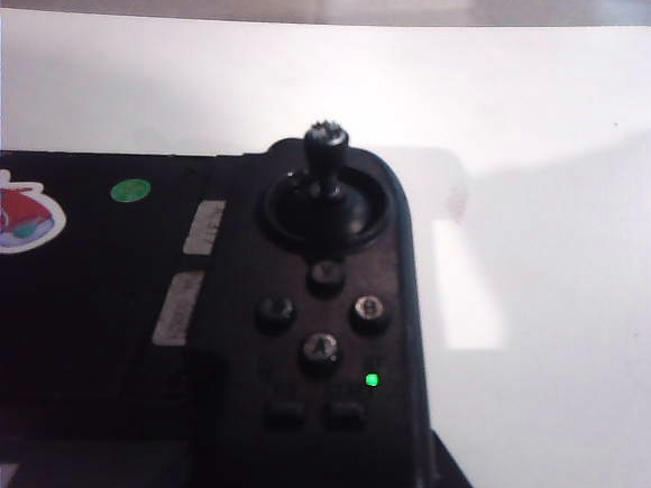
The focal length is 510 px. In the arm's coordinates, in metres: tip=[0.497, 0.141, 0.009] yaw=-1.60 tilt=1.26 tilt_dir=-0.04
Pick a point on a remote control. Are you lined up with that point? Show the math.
Remote control: pixel (305, 359)
Spot straight below the gripper: (318, 435)
Error right in the image ≈ -0.002 m
Error up in the image ≈ 0.005 m
Image right, in the arm's axes = (cos(yaw), sin(yaw)) = (cos(-1.60), sin(-1.60)) = (-0.029, -1.000)
Image up, in the arm's axes = (-sin(yaw), cos(yaw)) = (1.000, -0.029)
Move = error right × image right + error up × image up = -0.002 × (-0.029, -1.000) + 0.005 × (1.000, -0.029) = (0.005, 0.002) m
New position = tip + move = (0.497, 0.141) + (0.005, 0.002) = (0.502, 0.143) m
Length of the move = √(0.005² + 0.002²) = 0.005 m
Lined up (within 0.02 m)? 0.005 < 0.02, so yes
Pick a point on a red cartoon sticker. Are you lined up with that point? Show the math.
Red cartoon sticker: pixel (30, 217)
Spot straight below the gripper: (318, 435)
Error right in the image ≈ -0.072 m
Error up in the image ≈ 0.047 m
Image right, in the arm's axes = (cos(yaw), sin(yaw)) = (cos(-1.60), sin(-1.60)) = (-0.029, -1.000)
Image up, in the arm's axes = (-sin(yaw), cos(yaw)) = (1.000, -0.029)
Move = error right × image right + error up × image up = -0.072 × (-0.029, -1.000) + 0.047 × (1.000, -0.029) = (0.049, 0.071) m
New position = tip + move = (0.497, 0.141) + (0.049, 0.071) = (0.546, 0.212) m
Length of the move = √(0.049² + 0.071²) = 0.086 m
Lined up (within 0.02 m)? 0.086 ≥ 0.02, so no
